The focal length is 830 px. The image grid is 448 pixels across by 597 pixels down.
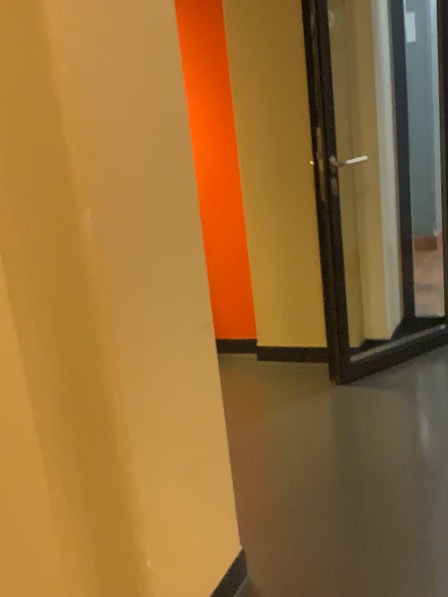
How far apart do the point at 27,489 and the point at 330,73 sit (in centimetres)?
274

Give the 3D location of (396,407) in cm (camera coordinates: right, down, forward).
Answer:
(76, 48, 364)

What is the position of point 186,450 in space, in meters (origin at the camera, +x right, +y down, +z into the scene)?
(-0.10, 0.40, 2.17)

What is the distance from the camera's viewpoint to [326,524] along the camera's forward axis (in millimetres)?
2730

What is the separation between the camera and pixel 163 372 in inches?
81.3

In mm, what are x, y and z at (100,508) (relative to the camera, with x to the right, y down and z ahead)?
(-290, 495, 1938)

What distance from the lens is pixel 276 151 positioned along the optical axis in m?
4.16

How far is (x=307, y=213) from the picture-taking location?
4.15 metres

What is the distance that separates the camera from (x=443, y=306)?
4.42 meters

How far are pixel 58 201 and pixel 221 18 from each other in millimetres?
2603

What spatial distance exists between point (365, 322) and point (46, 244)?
9.13 feet

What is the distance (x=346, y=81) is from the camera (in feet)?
13.2

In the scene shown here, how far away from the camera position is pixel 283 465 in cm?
319

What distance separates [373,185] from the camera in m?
4.22

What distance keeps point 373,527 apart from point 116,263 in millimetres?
1367

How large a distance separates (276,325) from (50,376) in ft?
8.71

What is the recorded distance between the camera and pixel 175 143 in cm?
213
